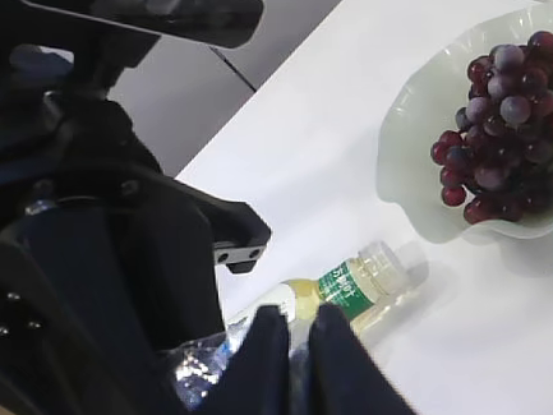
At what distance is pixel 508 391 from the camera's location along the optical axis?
15.86 inches

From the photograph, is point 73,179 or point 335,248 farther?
point 335,248

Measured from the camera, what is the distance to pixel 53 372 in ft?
0.516

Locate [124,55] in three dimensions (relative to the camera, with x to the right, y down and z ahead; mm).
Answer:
(-46, -46, 190)

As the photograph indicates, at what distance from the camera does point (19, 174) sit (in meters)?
0.165

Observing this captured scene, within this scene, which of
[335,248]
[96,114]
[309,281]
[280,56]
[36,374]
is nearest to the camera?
[36,374]

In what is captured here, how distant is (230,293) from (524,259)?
0.974 feet

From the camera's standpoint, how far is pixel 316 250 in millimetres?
588

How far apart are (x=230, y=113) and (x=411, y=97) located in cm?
73.4

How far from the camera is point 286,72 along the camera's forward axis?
2.645ft

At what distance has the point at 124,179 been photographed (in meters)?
0.185

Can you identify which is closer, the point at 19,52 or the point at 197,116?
the point at 19,52

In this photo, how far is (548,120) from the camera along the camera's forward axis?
0.415 metres

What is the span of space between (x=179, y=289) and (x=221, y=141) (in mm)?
643

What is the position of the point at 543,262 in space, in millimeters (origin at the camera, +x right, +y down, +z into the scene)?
(188, 39, 436)

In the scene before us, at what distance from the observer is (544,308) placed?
0.418 metres

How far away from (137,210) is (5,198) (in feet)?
0.118

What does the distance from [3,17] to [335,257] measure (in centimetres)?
42.7

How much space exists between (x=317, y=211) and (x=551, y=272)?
0.799ft

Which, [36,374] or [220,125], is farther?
[220,125]

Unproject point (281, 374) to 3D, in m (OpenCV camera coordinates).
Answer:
(0.001, 0.025, 0.093)

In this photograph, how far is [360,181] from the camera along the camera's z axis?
60.1 centimetres

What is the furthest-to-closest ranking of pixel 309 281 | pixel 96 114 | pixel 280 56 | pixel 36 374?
pixel 280 56
pixel 309 281
pixel 96 114
pixel 36 374
